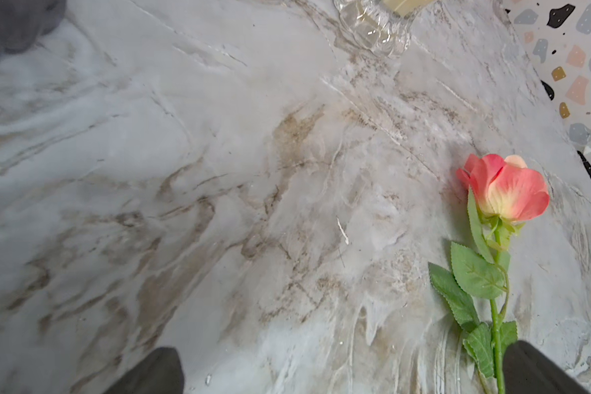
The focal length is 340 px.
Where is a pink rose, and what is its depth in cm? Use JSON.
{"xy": [508, 186], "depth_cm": 29.2}
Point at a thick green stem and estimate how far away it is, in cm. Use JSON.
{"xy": [494, 313], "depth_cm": 26.9}
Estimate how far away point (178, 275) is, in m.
0.167
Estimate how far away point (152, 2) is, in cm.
21.5
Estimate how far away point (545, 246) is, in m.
0.374
